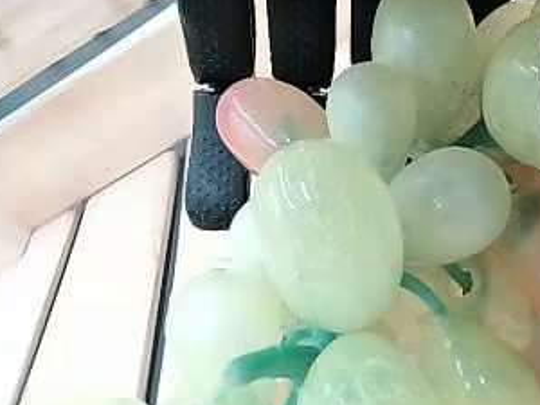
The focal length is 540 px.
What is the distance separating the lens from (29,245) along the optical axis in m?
0.322

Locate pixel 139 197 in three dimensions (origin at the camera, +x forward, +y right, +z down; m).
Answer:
(0.287, -0.065, -0.004)

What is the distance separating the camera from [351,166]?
7.6cm

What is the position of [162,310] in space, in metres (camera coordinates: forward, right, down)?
(0.218, -0.040, 0.040)

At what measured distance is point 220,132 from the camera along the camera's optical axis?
11.1cm

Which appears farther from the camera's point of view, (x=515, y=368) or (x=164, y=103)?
(x=164, y=103)

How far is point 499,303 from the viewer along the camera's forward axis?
9.5 centimetres

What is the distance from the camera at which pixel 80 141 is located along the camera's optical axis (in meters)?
0.296

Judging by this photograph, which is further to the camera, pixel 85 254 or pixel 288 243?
pixel 85 254

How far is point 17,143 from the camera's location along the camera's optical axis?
0.969ft

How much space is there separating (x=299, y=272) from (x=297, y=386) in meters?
0.018

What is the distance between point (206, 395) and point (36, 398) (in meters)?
0.170

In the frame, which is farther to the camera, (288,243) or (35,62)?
(35,62)

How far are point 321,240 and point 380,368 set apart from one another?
18 millimetres

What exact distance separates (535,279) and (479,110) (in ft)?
0.100

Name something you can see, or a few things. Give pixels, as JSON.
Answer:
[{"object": "grapes", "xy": [360, 301]}]

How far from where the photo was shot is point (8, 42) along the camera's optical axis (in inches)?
10.30

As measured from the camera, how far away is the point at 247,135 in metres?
0.100
